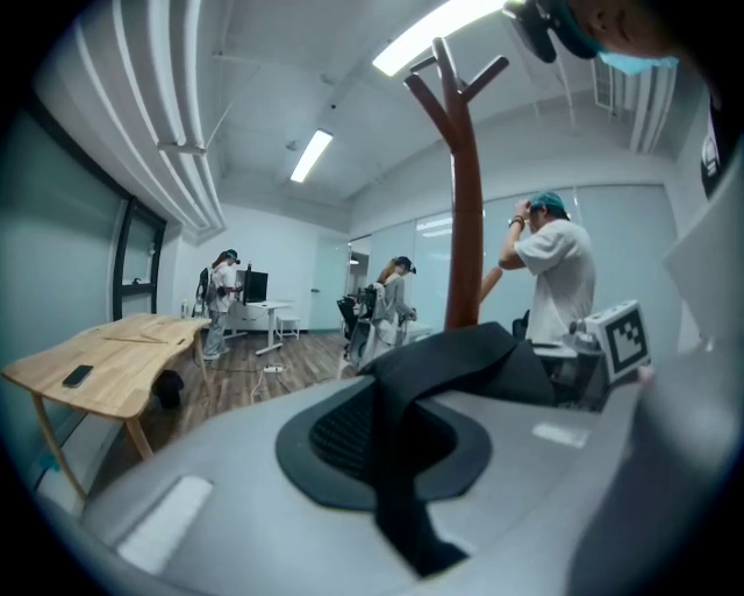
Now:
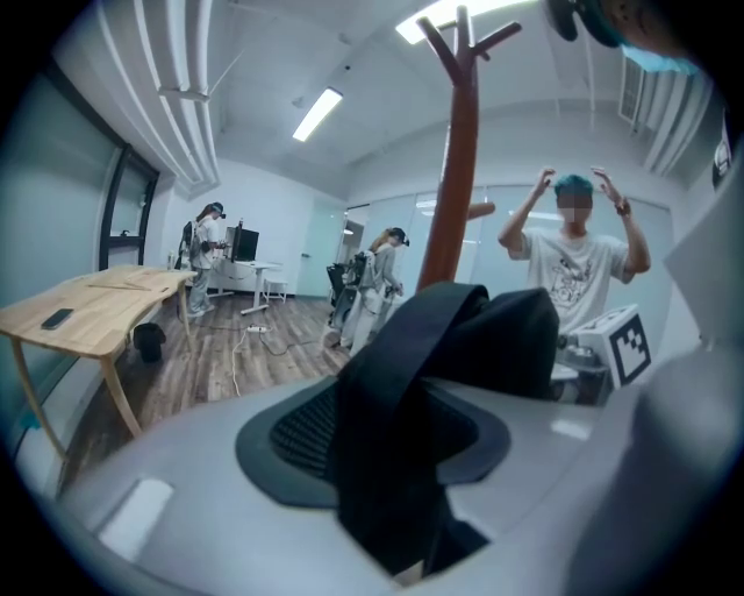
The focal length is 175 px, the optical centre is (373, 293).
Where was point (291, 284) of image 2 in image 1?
[303, 320]
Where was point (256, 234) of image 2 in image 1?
[265, 275]
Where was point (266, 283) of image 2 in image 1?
[279, 321]
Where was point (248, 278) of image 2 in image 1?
[260, 319]
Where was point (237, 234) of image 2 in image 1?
[247, 277]
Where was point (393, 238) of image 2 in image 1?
[399, 267]
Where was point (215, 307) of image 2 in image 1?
[230, 349]
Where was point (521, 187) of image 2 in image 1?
[516, 197]
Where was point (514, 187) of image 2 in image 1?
[505, 199]
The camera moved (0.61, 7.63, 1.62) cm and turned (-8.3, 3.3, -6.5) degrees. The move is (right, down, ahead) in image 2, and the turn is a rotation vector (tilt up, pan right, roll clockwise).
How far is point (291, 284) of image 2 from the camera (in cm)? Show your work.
Same point in image 1: (303, 320)
Lens distortion: small
Corrected for the turn = (303, 320) rotated by (8.3, -3.3, 6.5) degrees = (290, 286)
Parallax in y = 286 - 284 = 2 px, too small to triangulate
Depth ≈ 390.0 cm
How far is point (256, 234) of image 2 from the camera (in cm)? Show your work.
Same point in image 1: (265, 275)
Lens distortion: too large to triangulate
Depth ≈ 256.1 cm
